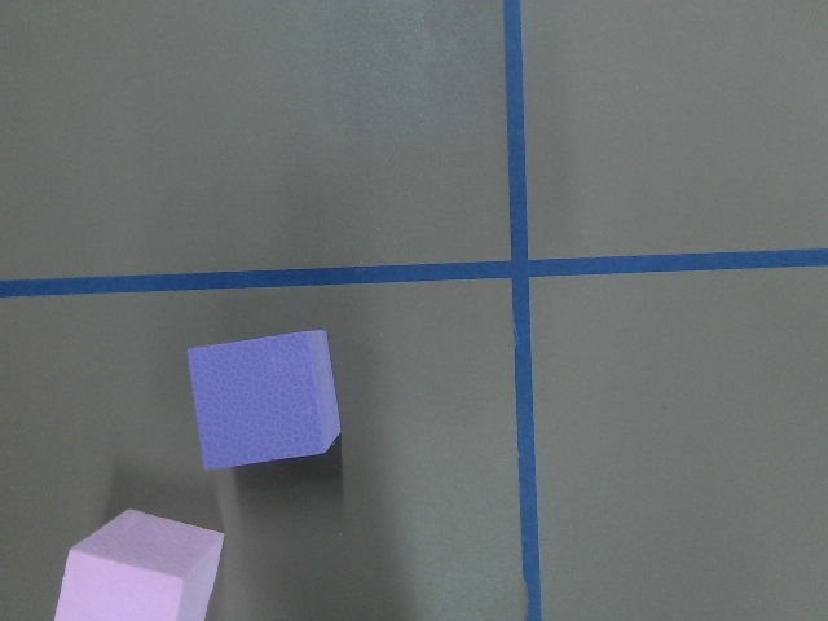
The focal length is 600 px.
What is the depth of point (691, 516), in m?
0.348
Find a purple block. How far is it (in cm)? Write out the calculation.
Pixel: (263, 391)
Opposite edges: (256, 340), (273, 459)
Size in the image = √((273 − 256)² + (459 − 340)²) = 120 px
True size ≈ 5.9 cm
Distance = focal length × true size ÷ size in the image = 600 × 5.9 ÷ 120 = 29.5 cm
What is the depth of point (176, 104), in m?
0.353
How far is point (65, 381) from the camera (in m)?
0.356
